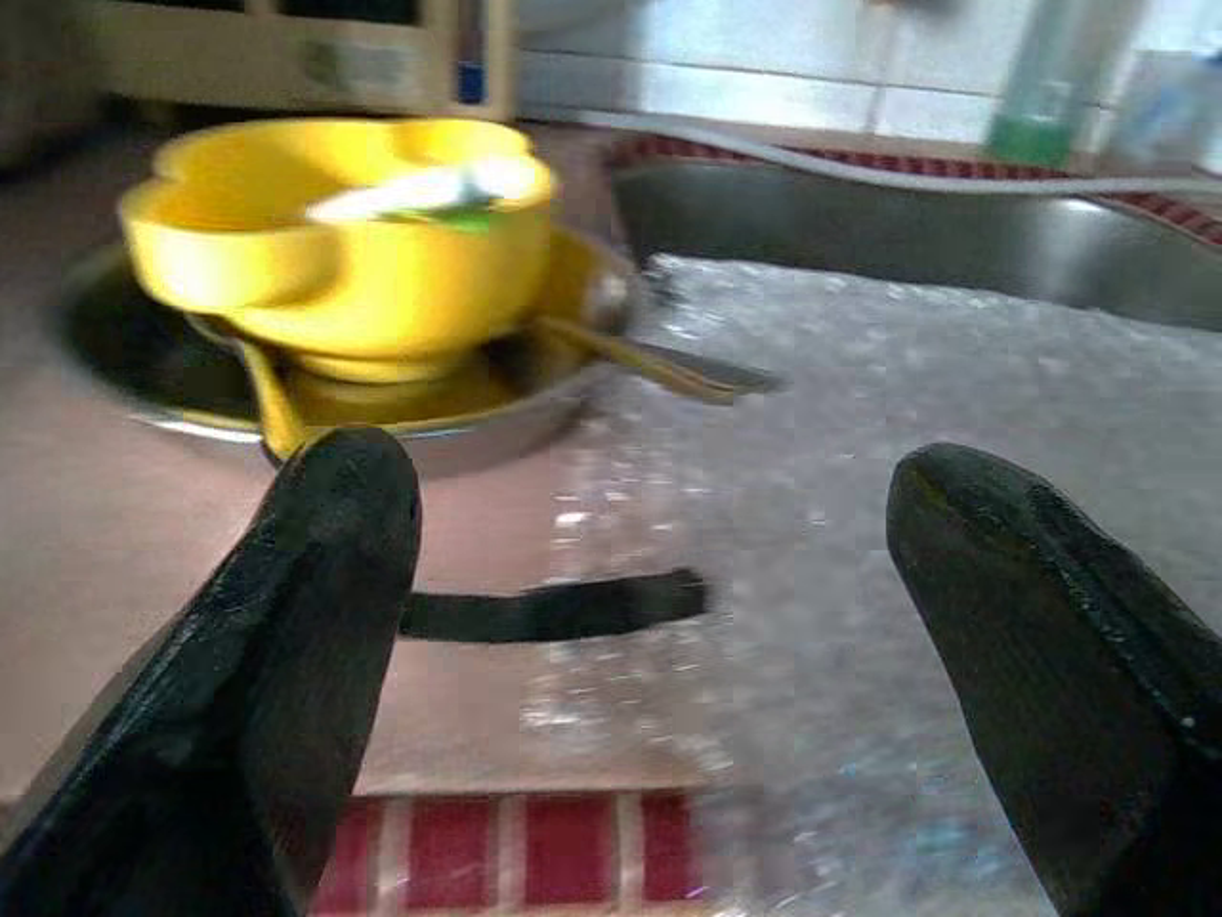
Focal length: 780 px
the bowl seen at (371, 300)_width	10.3 centimeters
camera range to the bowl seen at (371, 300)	19.3 centimeters
